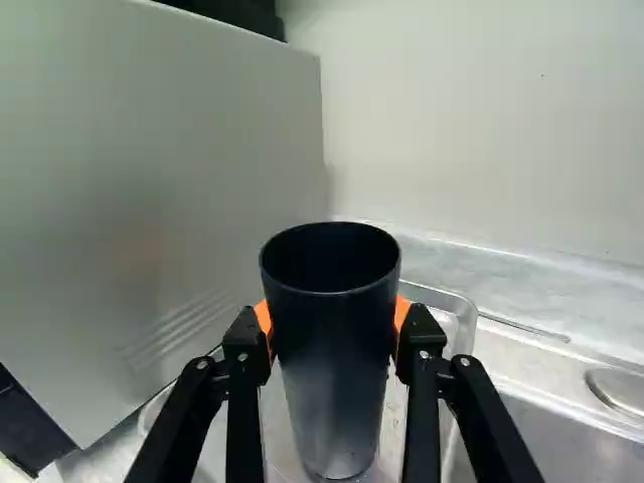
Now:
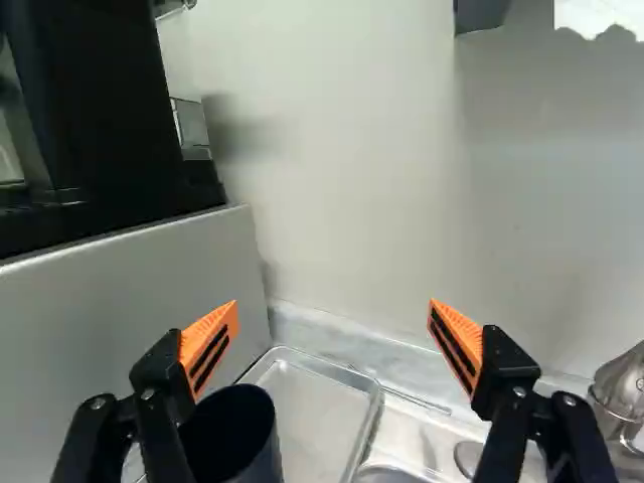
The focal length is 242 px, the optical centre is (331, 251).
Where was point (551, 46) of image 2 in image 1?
out of view
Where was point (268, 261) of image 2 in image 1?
[326, 163]
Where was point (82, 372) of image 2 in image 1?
[109, 193]
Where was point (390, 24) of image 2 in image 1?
out of view
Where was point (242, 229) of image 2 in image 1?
[308, 87]
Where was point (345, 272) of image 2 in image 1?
[433, 162]
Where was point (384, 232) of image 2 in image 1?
[506, 90]
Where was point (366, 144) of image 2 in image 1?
out of view
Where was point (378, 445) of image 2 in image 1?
hidden
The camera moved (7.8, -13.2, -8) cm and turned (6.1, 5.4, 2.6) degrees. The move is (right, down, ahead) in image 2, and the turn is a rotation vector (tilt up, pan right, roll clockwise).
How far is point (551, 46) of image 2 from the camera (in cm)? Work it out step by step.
In image 1: out of view, so can't triangulate
Estimated depth ~ 24.4 cm
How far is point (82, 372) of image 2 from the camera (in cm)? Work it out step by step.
In image 1: (109, 193)
Lens distortion: too large to triangulate
Estimated depth ~ 22.6 cm
